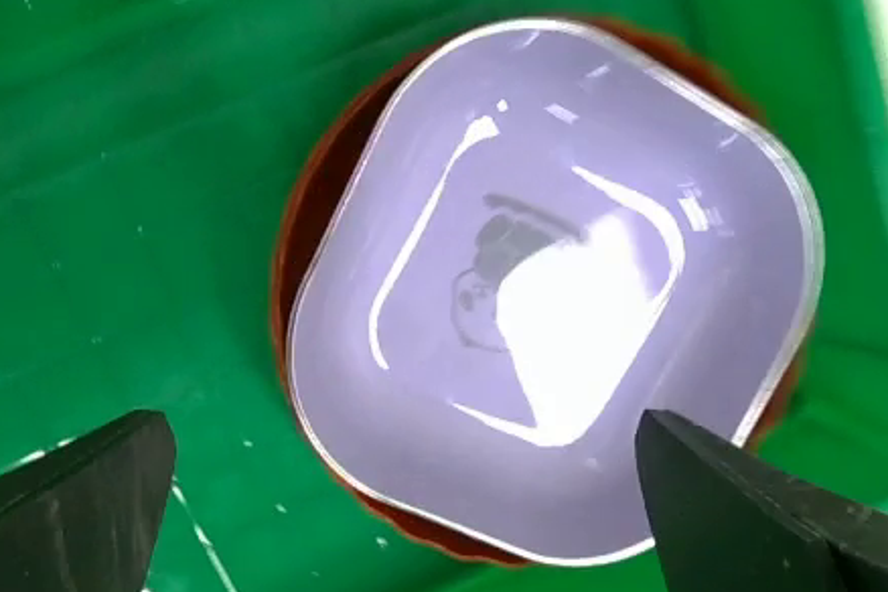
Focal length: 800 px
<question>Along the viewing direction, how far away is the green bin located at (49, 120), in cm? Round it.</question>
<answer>23</answer>
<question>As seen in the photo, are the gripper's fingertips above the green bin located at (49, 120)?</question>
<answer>no</answer>
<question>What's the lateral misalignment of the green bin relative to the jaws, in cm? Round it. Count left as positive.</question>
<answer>11</answer>
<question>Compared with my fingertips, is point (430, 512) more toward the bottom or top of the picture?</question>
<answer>bottom</answer>
